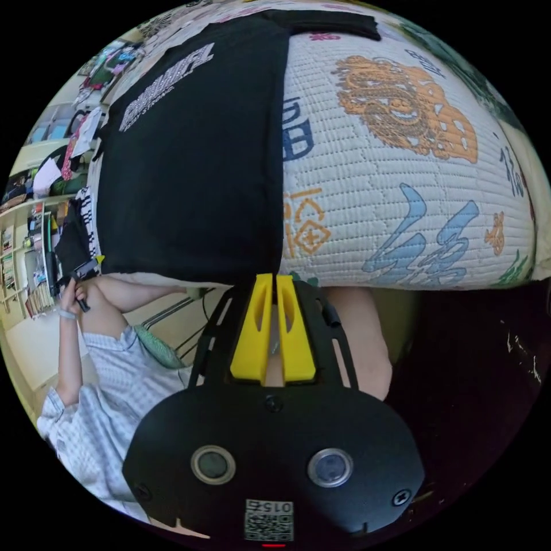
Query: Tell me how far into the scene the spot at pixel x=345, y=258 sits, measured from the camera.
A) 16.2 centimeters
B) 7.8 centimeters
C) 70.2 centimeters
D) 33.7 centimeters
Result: A)
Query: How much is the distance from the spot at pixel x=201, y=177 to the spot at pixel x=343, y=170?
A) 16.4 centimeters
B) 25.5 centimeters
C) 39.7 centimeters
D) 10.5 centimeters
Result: A)
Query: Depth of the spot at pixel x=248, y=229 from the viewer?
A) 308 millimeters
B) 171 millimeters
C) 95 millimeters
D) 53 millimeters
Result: B)
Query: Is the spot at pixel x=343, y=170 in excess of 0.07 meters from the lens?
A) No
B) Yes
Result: B)
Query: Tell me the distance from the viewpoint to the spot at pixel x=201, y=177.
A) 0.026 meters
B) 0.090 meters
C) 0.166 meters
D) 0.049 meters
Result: C)
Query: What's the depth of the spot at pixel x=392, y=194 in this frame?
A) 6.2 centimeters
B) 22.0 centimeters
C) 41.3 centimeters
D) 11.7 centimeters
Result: D)
